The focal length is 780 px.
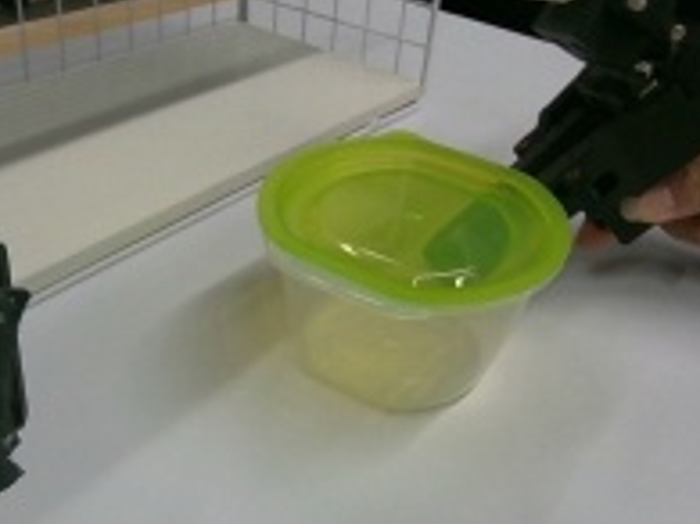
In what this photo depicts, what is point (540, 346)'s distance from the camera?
1.024ft

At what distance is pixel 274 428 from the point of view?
26.0 cm

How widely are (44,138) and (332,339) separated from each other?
0.684ft

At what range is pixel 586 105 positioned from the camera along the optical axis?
1.072 ft

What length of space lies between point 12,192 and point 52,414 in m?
0.127

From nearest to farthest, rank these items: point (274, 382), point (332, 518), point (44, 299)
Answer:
point (332, 518) < point (274, 382) < point (44, 299)

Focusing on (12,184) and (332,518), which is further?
(12,184)

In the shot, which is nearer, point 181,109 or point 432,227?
point 432,227

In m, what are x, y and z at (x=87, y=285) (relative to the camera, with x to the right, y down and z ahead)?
(-0.106, 0.009, 0.312)

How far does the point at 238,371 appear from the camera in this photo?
0.281 m

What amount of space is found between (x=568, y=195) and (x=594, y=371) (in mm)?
69

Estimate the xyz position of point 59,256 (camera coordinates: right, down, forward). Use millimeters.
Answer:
(-115, -2, 304)

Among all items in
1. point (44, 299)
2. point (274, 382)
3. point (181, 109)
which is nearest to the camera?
point (274, 382)

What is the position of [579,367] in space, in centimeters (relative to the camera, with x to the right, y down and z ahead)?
(8.8, 4.1, 30.3)

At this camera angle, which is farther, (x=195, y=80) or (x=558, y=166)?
(x=195, y=80)

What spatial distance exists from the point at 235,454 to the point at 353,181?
11.0 centimetres

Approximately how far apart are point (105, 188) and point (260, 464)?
0.164 metres

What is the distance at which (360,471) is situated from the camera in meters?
0.249

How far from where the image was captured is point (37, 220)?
0.322 metres

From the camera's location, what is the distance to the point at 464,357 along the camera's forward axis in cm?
25.7

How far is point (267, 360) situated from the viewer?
288 millimetres

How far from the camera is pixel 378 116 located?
1.528 feet

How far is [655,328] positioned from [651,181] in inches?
2.56
